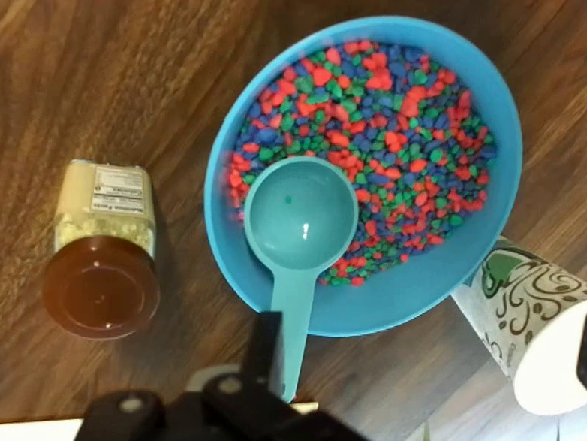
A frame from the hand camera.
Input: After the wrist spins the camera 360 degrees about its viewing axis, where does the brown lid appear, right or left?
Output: left
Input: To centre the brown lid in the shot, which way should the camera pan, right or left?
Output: left
